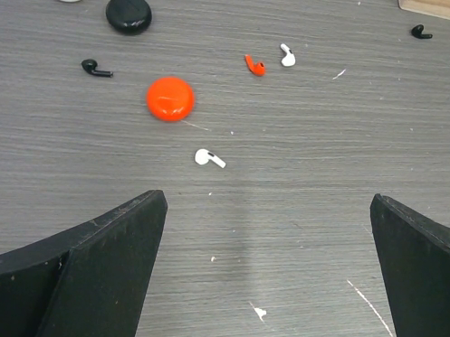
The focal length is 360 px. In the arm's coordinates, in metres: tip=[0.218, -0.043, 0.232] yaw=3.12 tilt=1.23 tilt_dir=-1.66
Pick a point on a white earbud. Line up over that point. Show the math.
White earbud: pixel (204, 156)
Going straight down, the gripper lands at: (224, 248)
Gap right in the picture ≈ -0.027 m
Gap up in the picture ≈ 0.091 m
Picture right, in the arm's axes = (cos(yaw), sin(yaw)) = (cos(3.12), sin(3.12)) = (-1.000, 0.022)
Picture up, in the arm's axes = (-sin(yaw), cos(yaw)) = (-0.022, -1.000)
Move = gap right * picture right + gap up * picture up = -0.027 * (-1.000, 0.022) + 0.091 * (-0.022, -1.000) = (0.025, -0.092) m
Target = tip + move = (0.218, -0.043) + (0.025, -0.092) = (0.243, -0.135) m
Length of the move = sqrt(0.025^2 + (-0.092)^2) = 0.095 m
Lined up before moving (within 0.02 m)? 0.095 >= 0.02, so no
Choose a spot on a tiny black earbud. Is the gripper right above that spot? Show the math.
Tiny black earbud: pixel (89, 64)
Going straight down, the gripper lands at: (224, 248)
Gap right in the picture ≈ -0.155 m
Gap up in the picture ≈ 0.183 m
Picture right, in the arm's axes = (cos(yaw), sin(yaw)) = (cos(3.12), sin(3.12)) = (-1.000, 0.022)
Picture up, in the arm's axes = (-sin(yaw), cos(yaw)) = (-0.022, -1.000)
Move = gap right * picture right + gap up * picture up = -0.155 * (-1.000, 0.022) + 0.183 * (-0.022, -1.000) = (0.151, -0.186) m
Target = tip + move = (0.218, -0.043) + (0.151, -0.186) = (0.369, -0.229) m
Length of the move = sqrt(0.151^2 + (-0.186)^2) = 0.240 m
Lined up (within 0.02 m)? 0.240 >= 0.02, so no
